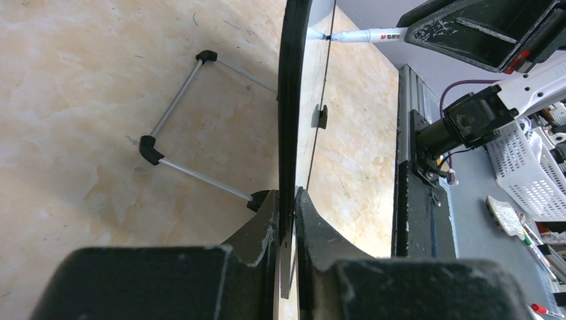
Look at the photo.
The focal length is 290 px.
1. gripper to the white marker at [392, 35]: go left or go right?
Right.
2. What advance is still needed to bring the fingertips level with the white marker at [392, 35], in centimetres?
About 12.7 centimetres.
